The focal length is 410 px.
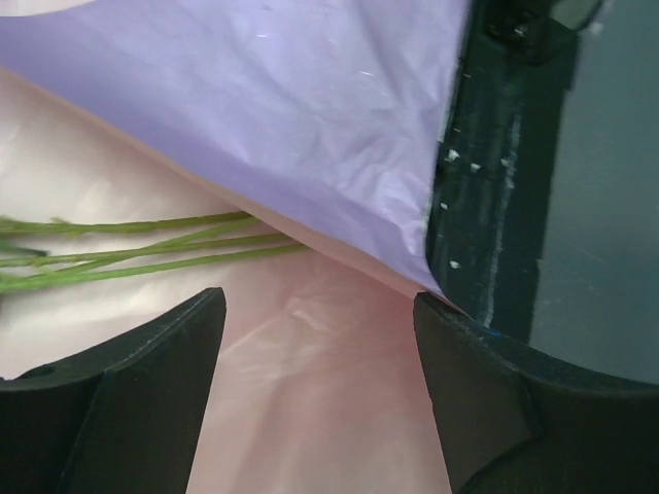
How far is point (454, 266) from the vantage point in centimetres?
35.7

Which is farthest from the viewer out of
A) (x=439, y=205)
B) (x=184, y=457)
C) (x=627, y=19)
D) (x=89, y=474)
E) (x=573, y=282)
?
(x=627, y=19)

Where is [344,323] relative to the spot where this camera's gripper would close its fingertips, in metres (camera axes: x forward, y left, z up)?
(0.168, -0.019, -0.039)

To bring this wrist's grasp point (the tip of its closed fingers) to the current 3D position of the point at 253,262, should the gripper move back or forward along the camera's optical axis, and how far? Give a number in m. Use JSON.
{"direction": "forward", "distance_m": 0.145}

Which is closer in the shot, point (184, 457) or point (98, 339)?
point (184, 457)

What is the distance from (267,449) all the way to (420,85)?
1.049 feet

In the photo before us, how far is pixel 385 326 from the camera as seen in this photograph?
0.329m

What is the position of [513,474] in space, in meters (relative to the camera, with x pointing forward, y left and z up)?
(0.075, -0.036, -0.042)

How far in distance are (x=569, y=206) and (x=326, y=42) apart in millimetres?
286

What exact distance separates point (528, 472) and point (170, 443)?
80mm

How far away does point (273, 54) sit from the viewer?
30.8 centimetres

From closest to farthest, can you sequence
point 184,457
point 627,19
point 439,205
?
point 184,457 < point 439,205 < point 627,19

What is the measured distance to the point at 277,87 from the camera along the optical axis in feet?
1.010

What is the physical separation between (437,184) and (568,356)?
8.67 inches

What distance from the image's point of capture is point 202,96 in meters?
0.290

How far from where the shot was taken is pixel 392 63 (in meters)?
0.341

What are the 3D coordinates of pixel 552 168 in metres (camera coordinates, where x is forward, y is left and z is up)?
(0.397, -0.229, 0.082)

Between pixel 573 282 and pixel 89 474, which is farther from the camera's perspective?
pixel 573 282

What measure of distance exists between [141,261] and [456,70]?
31.3cm

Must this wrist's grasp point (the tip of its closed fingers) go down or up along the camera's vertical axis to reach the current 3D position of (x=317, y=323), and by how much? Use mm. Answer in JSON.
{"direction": "down", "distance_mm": 38}

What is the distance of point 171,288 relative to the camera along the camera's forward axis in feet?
0.902

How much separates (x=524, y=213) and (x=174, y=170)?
1.030ft

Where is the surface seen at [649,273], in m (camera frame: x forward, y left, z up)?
(0.439, -0.361, -0.025)

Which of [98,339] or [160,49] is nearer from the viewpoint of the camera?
[98,339]

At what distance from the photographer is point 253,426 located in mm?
292

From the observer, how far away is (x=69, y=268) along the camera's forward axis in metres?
0.244

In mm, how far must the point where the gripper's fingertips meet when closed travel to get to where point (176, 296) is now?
161
